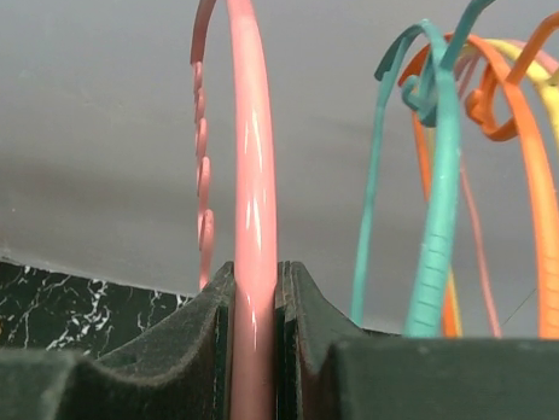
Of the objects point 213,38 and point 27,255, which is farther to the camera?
point 27,255

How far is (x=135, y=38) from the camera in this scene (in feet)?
1.642

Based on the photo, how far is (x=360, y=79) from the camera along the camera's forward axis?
50.0 centimetres

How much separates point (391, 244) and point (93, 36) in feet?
1.431

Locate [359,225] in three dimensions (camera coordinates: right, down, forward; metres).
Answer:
(0.104, 0.020, 0.620)

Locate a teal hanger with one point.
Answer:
(436, 186)

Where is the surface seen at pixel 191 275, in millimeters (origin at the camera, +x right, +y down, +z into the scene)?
(-131, 98, 708)

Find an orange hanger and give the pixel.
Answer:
[546, 235]

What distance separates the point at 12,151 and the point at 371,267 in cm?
49.6

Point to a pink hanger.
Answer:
(250, 163)

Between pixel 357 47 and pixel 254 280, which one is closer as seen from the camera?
pixel 254 280

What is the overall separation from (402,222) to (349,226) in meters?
0.068

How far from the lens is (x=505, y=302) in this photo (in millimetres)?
675

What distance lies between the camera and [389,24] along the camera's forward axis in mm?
462

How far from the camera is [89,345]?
63.4cm

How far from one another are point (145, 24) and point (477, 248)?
0.475 metres

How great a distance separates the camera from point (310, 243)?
0.648 meters

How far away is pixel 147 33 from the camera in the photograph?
0.496 meters

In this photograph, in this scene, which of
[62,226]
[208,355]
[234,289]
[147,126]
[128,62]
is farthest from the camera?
[62,226]

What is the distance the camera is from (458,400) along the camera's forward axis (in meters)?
0.031
